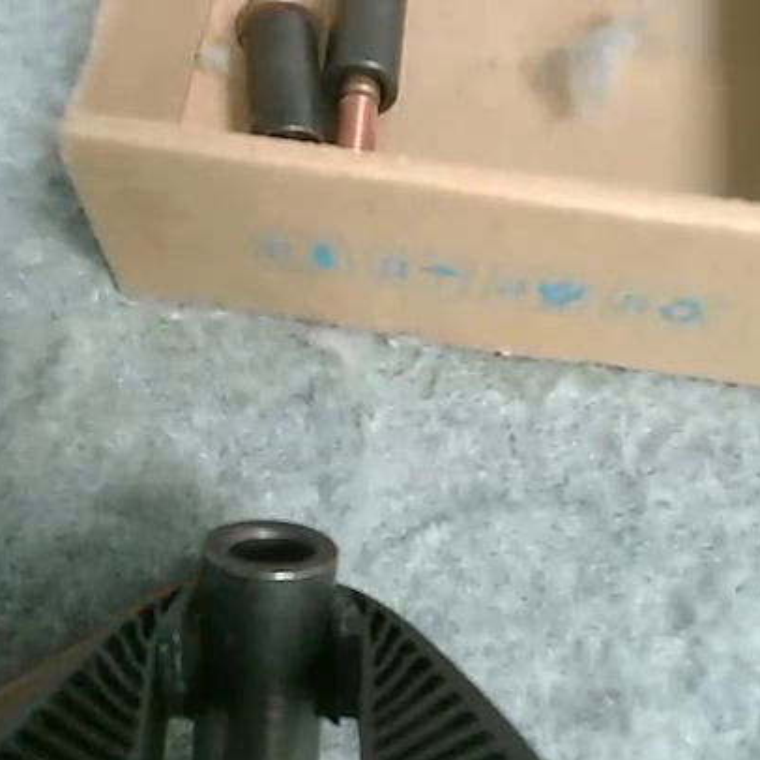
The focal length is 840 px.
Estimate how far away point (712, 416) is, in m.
0.174
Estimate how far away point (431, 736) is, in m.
0.095
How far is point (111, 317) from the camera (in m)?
0.184
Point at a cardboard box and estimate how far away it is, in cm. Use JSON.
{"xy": [669, 225], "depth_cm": 13.5}
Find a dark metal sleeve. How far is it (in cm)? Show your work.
Position in the image: (369, 29)
Opposite edges: (328, 50), (401, 56)
Span in the image = sqrt((401 - 328)^2 + (56 - 50)^2) = 73 px
True span: about 1.7 cm
Depth = focal length * true span / span in the image = 840 * 1.7 / 73 = 19.6 cm
